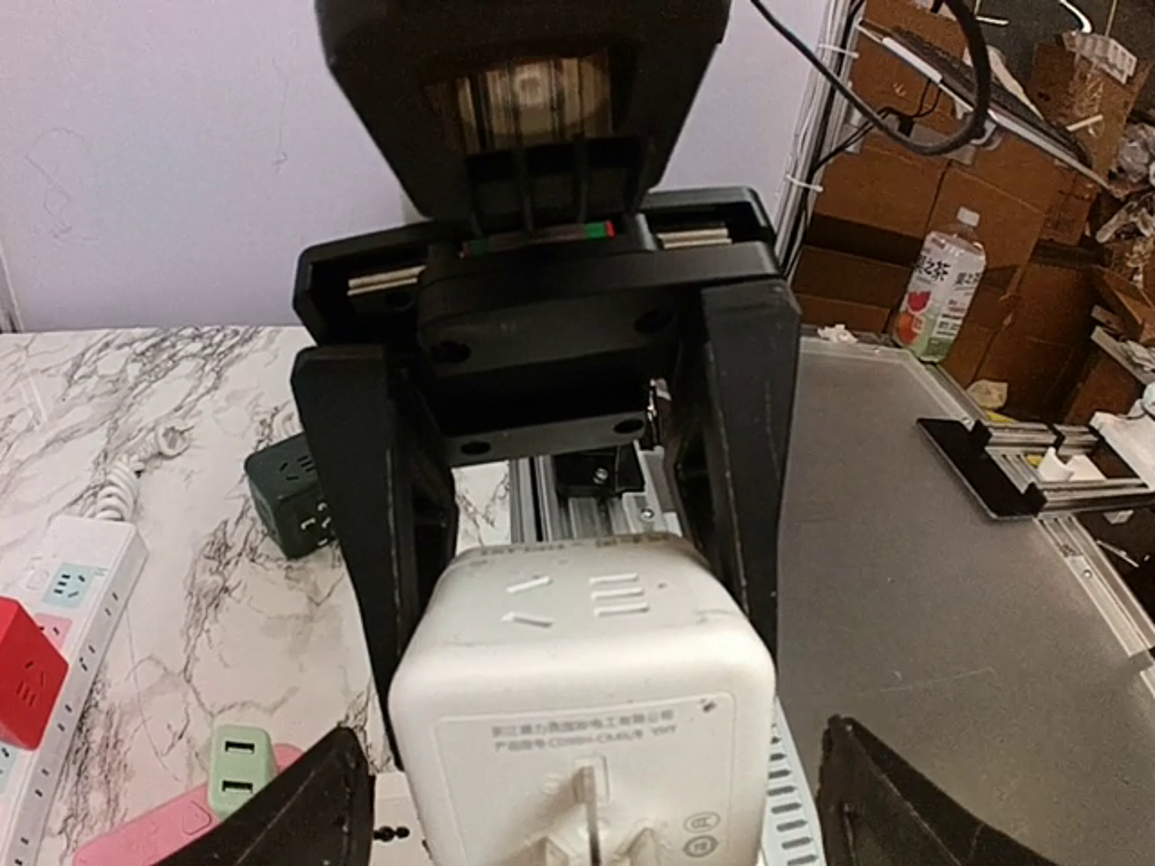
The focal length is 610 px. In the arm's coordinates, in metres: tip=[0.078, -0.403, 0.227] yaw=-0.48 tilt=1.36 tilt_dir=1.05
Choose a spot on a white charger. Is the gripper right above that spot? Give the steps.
White charger: pixel (583, 690)
Going straight down, the gripper lands at: (595, 762)
Offset right in the image ≈ -0.005 m
Offset up in the image ≈ -0.001 m
Image right, in the arm's axes = (cos(yaw), sin(yaw)) = (cos(-0.48), sin(-0.48)) = (0.887, -0.462)
Image up, in the arm's axes = (-sin(yaw), cos(yaw)) = (0.462, 0.887)
Move = offset right · image right + offset up · image up = -0.005 · (0.887, -0.462) + (-0.001) · (0.462, 0.887) = (-0.005, 0.001) m
Target = tip + move = (0.078, -0.403) + (-0.005, 0.001) = (0.073, -0.402) m
Length of the move = √((-0.005)² + 0.001²) = 0.005 m
Lined up (within 0.02 m)? 0.005 < 0.02, so yes
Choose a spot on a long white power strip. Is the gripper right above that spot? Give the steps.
Long white power strip: pixel (74, 587)
Going straight down, the gripper lands at: (595, 762)
Offset right in the image ≈ -0.302 m
Offset up in the image ≈ 0.131 m
Image right, in the arm's axes = (cos(yaw), sin(yaw)) = (cos(-0.48), sin(-0.48)) = (0.887, -0.462)
Image up, in the arm's axes = (-sin(yaw), cos(yaw)) = (0.462, 0.887)
Move = offset right · image right + offset up · image up = -0.302 · (0.887, -0.462) + 0.131 · (0.462, 0.887) = (-0.207, 0.256) m
Target = tip + move = (0.078, -0.403) + (-0.207, 0.256) = (-0.129, -0.147) m
Length of the move = √((-0.207)² + 0.256²) = 0.329 m
Lined up (within 0.02 m)? 0.329 ≥ 0.02, so no
